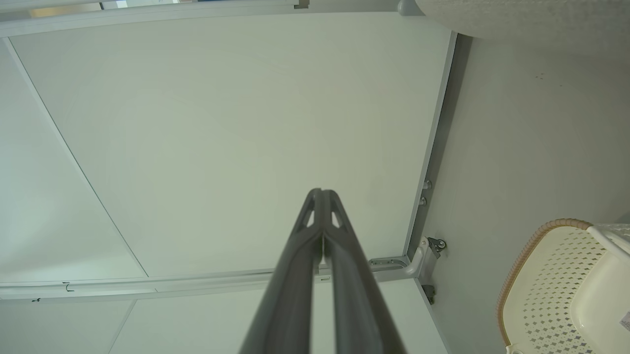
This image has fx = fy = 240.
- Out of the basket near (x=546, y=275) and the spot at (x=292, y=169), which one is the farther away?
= spot at (x=292, y=169)
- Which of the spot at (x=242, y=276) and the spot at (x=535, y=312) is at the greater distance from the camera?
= spot at (x=242, y=276)
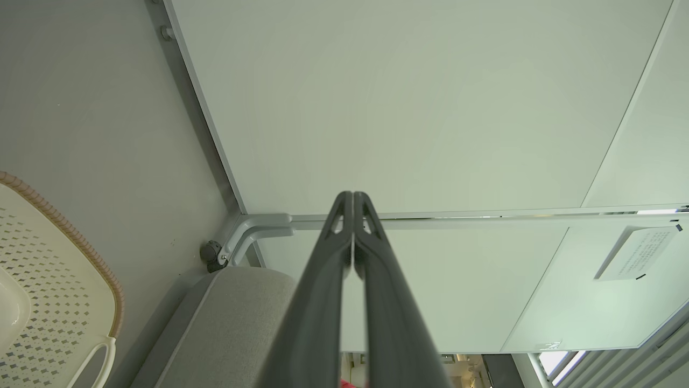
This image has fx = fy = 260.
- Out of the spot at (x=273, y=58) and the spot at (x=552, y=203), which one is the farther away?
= spot at (x=552, y=203)
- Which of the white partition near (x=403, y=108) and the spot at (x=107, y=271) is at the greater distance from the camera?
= white partition near (x=403, y=108)
